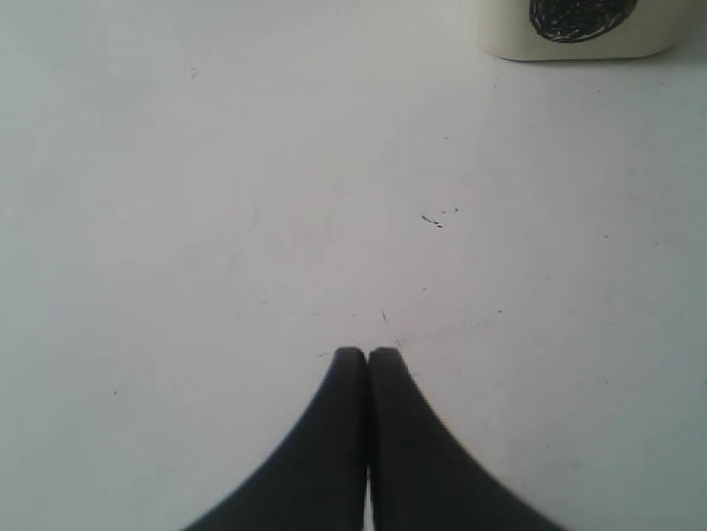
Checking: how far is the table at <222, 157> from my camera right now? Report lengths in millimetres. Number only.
383
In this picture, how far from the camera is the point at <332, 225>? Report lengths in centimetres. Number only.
32.9
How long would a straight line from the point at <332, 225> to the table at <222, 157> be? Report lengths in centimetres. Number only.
10.5
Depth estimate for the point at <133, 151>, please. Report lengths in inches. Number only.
15.6
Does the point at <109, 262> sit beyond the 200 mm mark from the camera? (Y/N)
Y
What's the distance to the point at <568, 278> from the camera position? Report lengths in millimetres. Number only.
286
